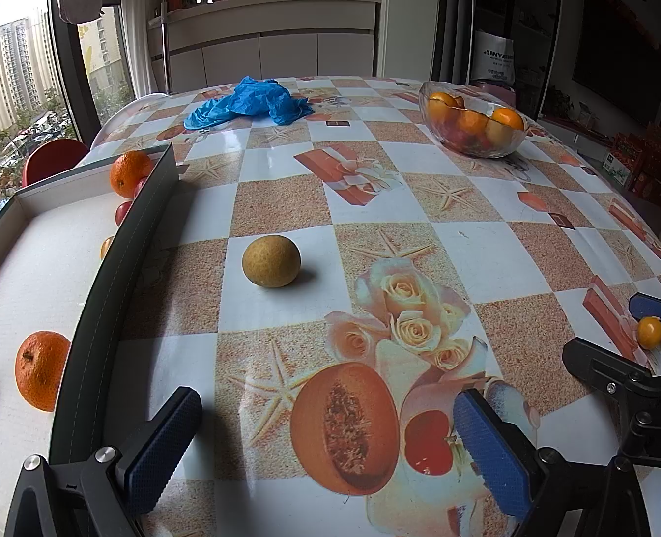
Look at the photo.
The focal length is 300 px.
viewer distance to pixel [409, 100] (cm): 41.1
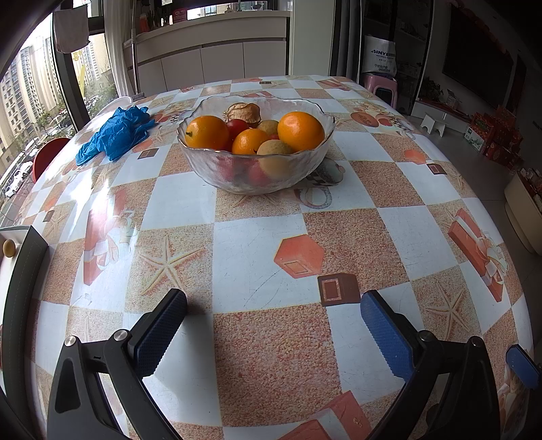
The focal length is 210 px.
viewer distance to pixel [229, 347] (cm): 9.6
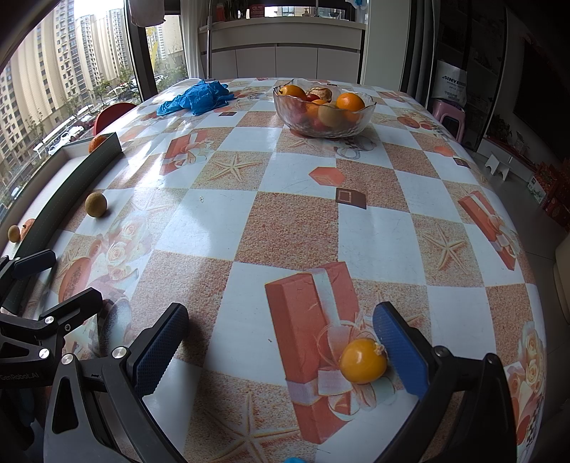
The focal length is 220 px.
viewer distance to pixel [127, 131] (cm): 30.4
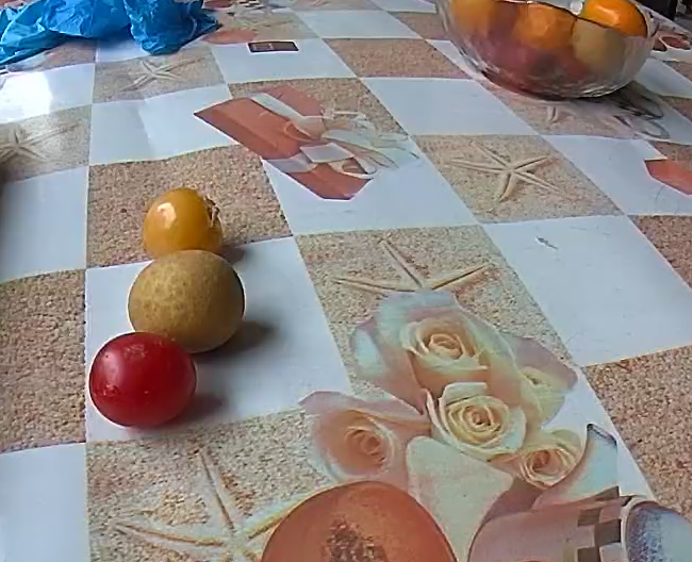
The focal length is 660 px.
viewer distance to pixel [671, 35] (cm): 47.1
